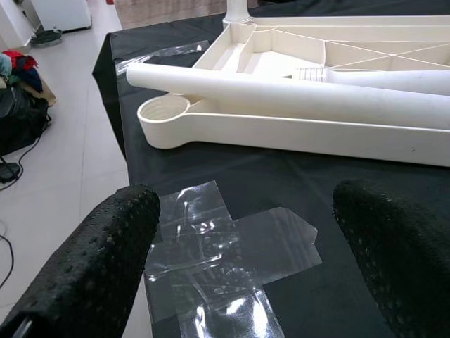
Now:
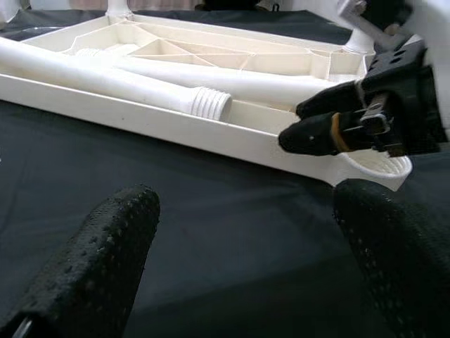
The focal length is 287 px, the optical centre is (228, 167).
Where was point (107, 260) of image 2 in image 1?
on the gripper
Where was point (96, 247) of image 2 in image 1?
on the gripper
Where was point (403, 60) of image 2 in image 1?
out of view
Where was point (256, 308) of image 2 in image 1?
out of view
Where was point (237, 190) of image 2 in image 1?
out of view
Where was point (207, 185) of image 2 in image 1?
out of view
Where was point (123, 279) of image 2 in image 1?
on the gripper
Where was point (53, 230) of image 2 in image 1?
out of view
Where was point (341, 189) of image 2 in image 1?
on the gripper
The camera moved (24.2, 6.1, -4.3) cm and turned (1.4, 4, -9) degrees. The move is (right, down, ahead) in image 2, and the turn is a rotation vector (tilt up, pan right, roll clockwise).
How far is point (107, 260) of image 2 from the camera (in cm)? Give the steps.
Same point in image 1: it moves with the camera, so can't triangulate
Estimated depth ≈ 6.3 cm
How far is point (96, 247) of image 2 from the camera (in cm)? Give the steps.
Same point in image 1: it moves with the camera, so can't triangulate
Estimated depth ≈ 6.3 cm
